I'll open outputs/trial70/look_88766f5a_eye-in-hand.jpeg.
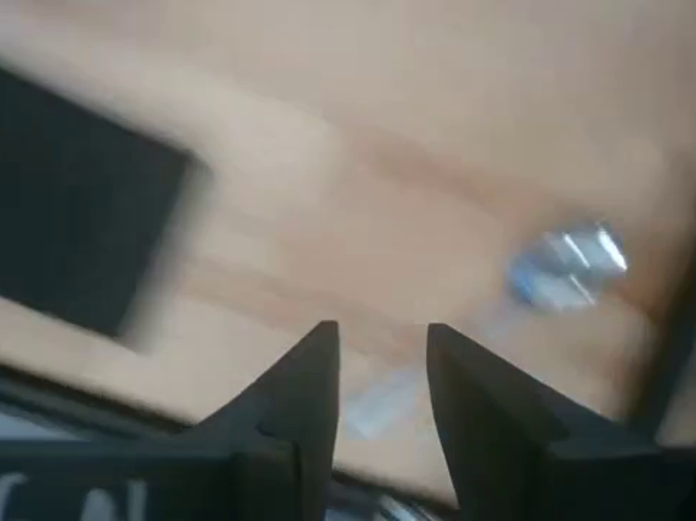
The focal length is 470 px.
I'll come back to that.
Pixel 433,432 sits 28.1 centimeters from the camera.
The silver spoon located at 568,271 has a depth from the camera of 27.1 centimeters.
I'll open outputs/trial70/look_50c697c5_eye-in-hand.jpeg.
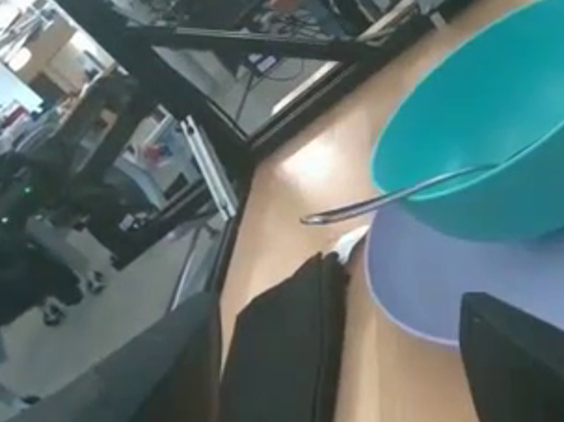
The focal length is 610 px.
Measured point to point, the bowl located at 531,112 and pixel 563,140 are 12.8 centimeters apart.
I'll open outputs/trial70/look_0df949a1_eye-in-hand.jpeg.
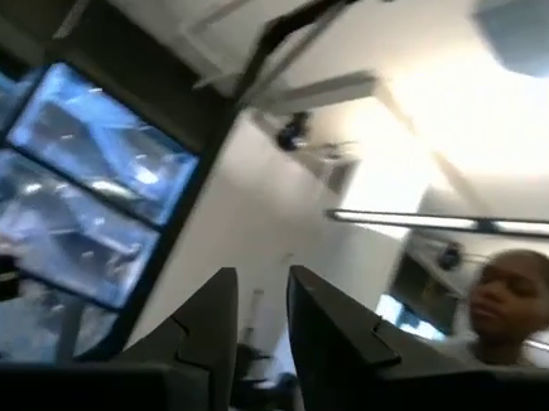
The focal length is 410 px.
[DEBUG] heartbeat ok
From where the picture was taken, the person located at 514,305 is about 79.0 centimeters away.
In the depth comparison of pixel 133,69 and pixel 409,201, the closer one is pixel 133,69.
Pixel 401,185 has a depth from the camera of 285.7 centimeters.
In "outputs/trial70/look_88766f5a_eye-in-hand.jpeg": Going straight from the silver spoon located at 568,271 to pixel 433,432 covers 12.3 centimeters.
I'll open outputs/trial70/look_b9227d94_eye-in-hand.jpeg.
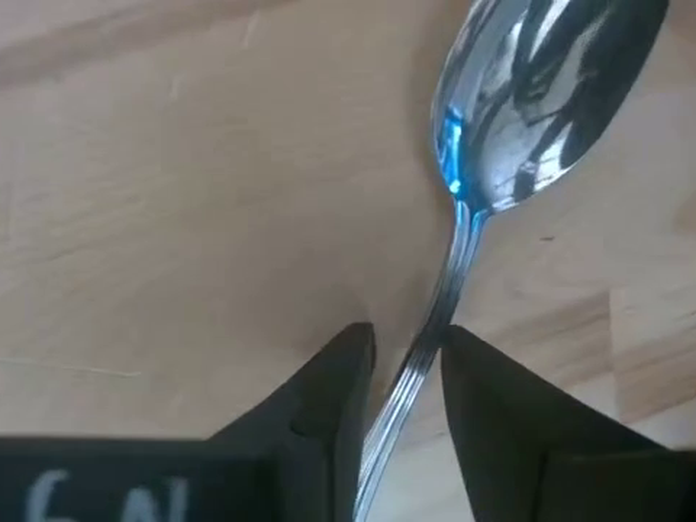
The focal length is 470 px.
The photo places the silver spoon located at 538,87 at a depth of 9.1 centimeters.
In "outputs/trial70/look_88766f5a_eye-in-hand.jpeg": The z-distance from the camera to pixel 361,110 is 26.2 centimeters.
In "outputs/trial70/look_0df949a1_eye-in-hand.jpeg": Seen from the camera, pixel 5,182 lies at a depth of 188.2 centimeters.
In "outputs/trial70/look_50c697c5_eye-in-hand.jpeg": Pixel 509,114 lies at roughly 36.2 centimeters from the camera.
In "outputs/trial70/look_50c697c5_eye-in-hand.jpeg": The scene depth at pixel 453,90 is 36.7 centimeters.
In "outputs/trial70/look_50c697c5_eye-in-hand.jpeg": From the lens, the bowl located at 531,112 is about 35.4 centimeters away.
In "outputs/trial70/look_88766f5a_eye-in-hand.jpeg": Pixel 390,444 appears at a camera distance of 28.2 centimeters.
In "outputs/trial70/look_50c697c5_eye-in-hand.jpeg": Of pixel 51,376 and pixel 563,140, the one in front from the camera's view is pixel 563,140.
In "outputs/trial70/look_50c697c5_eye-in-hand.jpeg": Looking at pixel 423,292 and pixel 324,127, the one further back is pixel 324,127.
